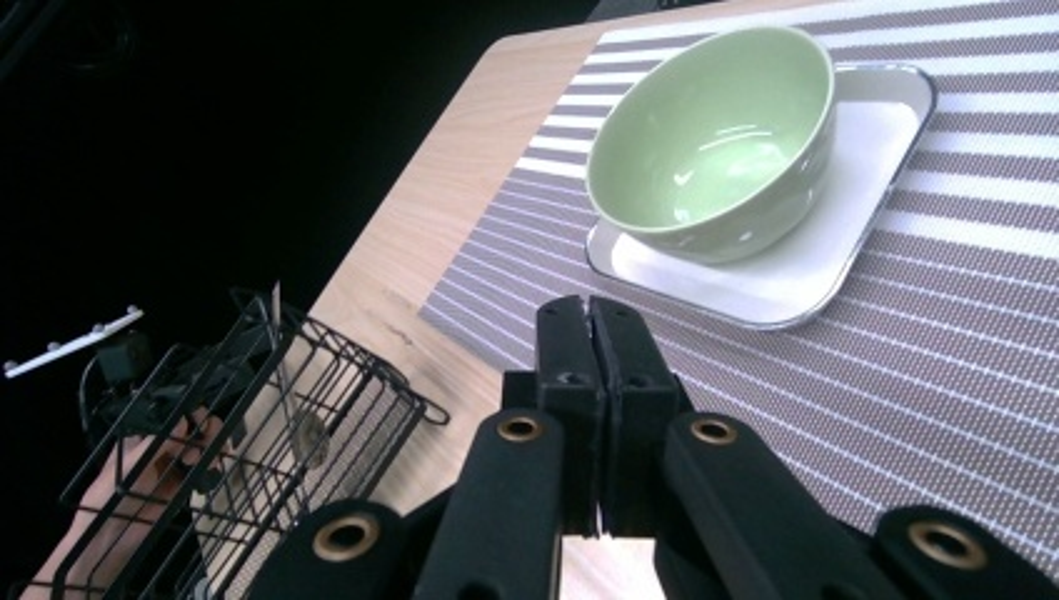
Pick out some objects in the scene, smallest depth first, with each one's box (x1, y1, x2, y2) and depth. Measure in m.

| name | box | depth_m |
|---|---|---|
| striped placemat | [422, 0, 1059, 580] | 0.208 |
| white tray | [584, 65, 937, 330] | 0.270 |
| green bowl | [587, 28, 834, 262] | 0.305 |

